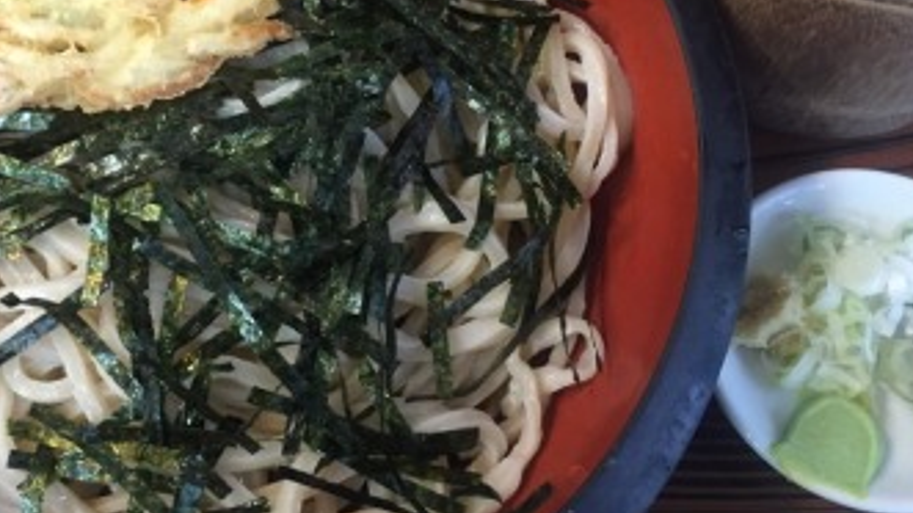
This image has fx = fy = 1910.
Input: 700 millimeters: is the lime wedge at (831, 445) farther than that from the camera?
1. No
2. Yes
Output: 1
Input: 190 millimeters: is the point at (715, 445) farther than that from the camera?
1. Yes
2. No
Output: 1
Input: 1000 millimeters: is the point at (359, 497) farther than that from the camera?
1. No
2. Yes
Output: 1
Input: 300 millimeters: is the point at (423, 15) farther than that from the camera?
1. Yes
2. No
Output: 1
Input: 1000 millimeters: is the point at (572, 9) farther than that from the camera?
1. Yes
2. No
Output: 2
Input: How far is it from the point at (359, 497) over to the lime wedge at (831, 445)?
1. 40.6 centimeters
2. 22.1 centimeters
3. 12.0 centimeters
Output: 3
